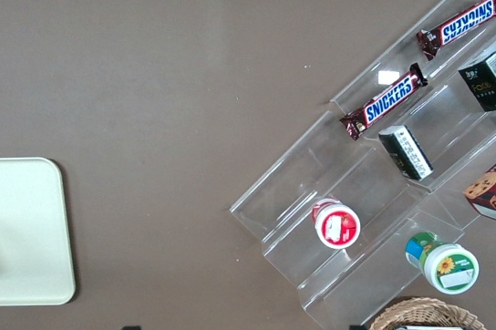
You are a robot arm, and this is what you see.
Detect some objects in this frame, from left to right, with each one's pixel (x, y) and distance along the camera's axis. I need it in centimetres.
white red jar: [336, 225]; 41.5 cm
chocolate candy bar: [360, 119]; 50.6 cm
white green jar: [451, 269]; 36.9 cm

